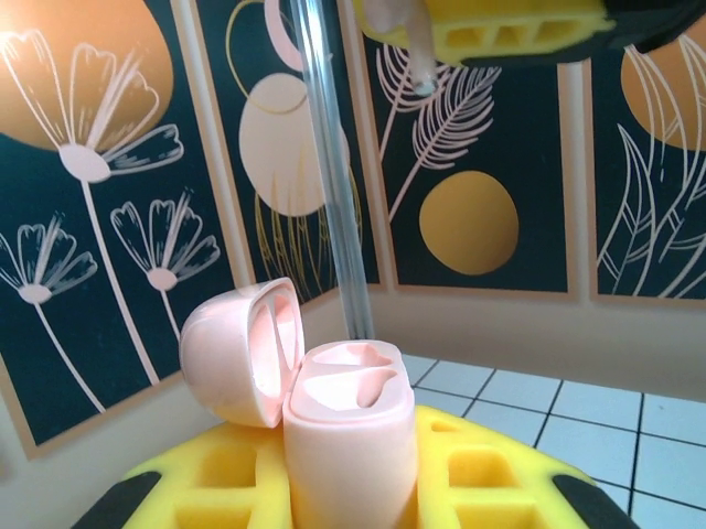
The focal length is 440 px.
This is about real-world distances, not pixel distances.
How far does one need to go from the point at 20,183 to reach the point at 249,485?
0.534 meters

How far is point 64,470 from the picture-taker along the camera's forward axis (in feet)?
1.646

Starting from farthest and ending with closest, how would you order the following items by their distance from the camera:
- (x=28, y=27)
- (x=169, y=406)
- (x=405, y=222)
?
1. (x=405, y=222)
2. (x=169, y=406)
3. (x=28, y=27)

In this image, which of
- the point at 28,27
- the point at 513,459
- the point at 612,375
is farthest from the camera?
the point at 612,375

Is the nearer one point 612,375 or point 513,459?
point 513,459

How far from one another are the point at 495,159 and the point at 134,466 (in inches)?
26.87

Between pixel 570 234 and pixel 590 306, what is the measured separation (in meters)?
0.117

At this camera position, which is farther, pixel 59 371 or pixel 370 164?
pixel 370 164

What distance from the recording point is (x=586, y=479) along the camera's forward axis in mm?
63

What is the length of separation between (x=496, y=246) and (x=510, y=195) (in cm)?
8.7

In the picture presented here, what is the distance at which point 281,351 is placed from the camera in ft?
0.277

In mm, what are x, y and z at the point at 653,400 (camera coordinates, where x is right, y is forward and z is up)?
(396, 565, -175)

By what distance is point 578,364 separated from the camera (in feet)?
2.288

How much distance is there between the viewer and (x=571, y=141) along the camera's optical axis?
2.033 feet

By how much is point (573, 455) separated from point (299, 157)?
2.062ft

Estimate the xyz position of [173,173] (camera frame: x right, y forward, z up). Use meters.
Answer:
(-0.248, 0.608, 0.131)

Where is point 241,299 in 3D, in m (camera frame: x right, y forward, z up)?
(-0.019, 0.074, -0.005)

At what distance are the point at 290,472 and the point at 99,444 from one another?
23.12 inches

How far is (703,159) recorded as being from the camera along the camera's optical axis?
1.773ft

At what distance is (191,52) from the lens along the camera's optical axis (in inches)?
24.59

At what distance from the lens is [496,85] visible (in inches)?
25.85

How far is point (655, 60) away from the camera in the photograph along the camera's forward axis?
540 mm

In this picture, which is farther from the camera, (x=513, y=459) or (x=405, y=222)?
(x=405, y=222)
